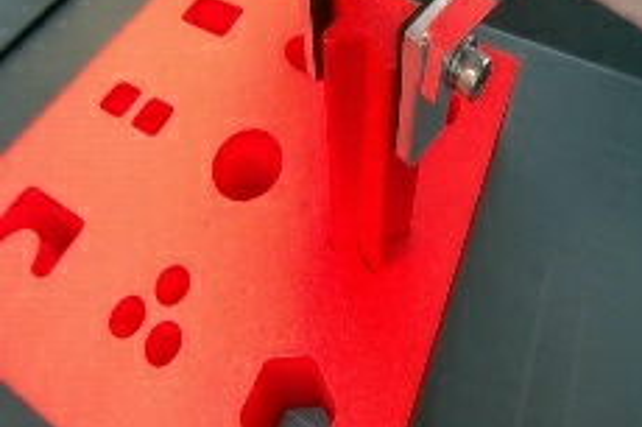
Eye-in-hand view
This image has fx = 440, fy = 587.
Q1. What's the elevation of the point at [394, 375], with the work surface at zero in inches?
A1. 1.9

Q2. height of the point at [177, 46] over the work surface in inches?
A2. 1.8

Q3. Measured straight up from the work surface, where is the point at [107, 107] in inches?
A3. 1.7

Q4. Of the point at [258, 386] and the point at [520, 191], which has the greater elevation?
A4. point at [258, 386]

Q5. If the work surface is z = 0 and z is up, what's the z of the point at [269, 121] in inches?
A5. 1.8

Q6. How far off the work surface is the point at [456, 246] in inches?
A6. 1.9

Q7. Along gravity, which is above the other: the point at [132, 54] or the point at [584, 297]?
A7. point at [132, 54]

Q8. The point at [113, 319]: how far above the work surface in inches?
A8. 1.8

